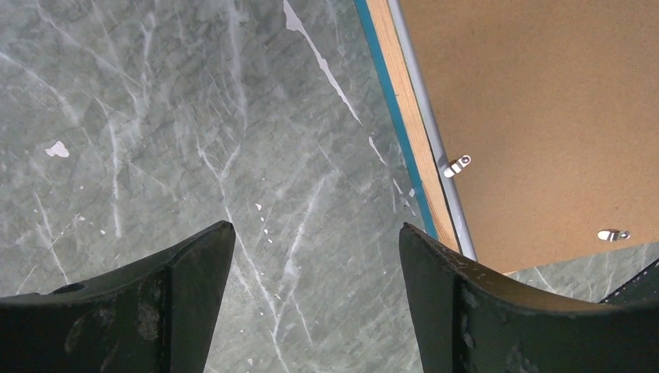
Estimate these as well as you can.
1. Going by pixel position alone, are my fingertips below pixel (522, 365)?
No
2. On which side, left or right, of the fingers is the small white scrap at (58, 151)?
Left
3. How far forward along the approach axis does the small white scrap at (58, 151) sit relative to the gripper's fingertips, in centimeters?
Around 7.5 centimeters
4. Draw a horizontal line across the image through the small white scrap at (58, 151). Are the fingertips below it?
Yes
